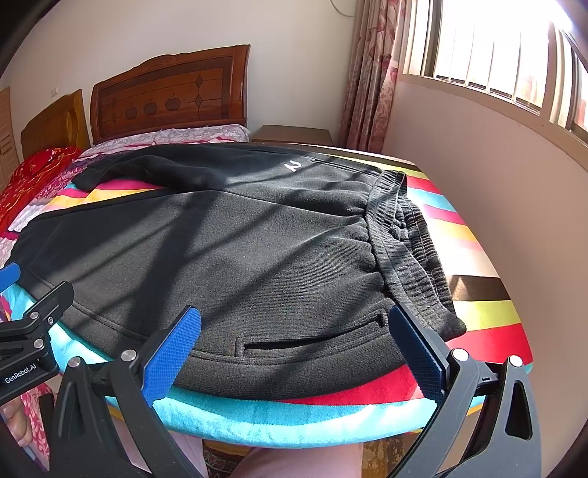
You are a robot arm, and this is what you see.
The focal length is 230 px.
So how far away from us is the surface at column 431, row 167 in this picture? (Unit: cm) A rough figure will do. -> 77 cm
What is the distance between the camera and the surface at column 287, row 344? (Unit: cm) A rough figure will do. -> 16 cm
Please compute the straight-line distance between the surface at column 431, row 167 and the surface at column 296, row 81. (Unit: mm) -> 1186 mm
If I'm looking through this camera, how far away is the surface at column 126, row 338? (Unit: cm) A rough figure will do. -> 15 cm
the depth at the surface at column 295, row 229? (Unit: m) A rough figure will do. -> 0.27 m
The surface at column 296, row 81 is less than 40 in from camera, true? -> no
